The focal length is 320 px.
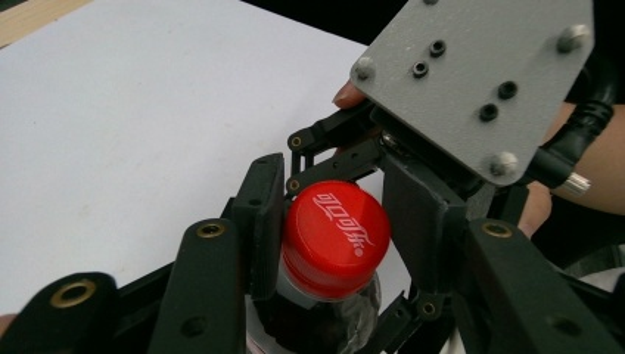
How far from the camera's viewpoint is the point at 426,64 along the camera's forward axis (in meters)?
0.089

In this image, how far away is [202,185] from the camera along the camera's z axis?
0.296m

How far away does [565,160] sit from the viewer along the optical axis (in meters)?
0.090

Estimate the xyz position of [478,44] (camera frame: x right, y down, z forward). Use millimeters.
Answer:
(45, -36, 87)

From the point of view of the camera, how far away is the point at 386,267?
281 millimetres

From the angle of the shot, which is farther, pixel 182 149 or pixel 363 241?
pixel 182 149

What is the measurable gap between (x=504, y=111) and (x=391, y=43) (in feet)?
0.120

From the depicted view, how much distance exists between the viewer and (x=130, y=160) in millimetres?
298

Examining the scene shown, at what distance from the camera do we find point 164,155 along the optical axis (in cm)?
30.7

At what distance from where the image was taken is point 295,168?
6.78 inches

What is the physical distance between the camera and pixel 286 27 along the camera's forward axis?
1.514 ft

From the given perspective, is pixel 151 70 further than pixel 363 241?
Yes

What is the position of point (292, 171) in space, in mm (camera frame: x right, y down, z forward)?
(-11, -3, 173)

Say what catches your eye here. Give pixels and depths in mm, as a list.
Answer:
- red cap (335, 230): 95 mm

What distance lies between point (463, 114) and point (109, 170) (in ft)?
0.993

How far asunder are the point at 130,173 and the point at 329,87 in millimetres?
244

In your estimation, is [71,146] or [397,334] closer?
[397,334]

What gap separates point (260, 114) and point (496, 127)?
29.9 cm
